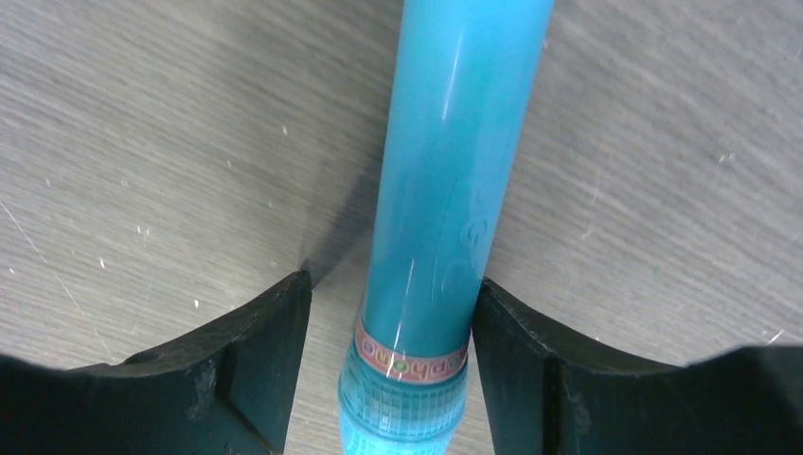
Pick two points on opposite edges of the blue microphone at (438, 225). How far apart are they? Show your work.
Actual span: about 3.4 cm
Endpoints: (376, 215), (493, 235)
Apparent span = sqrt((493 - 376)^2 + (235 - 215)^2) = 119 px
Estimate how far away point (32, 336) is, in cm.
16.1
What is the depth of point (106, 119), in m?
0.120
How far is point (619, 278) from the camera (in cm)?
15.3
